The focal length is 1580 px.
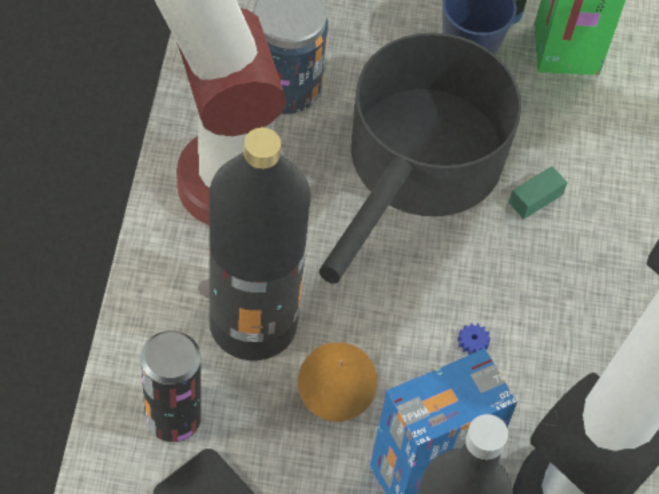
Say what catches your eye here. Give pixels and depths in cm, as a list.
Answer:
- block (538, 192): 163.9 cm
- jar (296, 42): 159.4 cm
- box (433, 422): 134.1 cm
- gear (471, 335): 156.5 cm

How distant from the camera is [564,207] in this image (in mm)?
1663

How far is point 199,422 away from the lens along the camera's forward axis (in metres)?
1.497

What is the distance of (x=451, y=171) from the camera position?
1.570m

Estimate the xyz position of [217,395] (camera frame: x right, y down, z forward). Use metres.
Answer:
(-0.108, 0.144, 1.524)

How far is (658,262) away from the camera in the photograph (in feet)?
3.936

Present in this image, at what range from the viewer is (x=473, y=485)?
48.77 inches

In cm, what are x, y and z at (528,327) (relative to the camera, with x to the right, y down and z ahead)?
(20.0, 8.1, 158.5)

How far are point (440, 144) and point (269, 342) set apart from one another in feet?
1.040

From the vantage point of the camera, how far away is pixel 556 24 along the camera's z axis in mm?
1680

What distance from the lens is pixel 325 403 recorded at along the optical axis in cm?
147.0

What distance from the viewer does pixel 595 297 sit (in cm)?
160.9
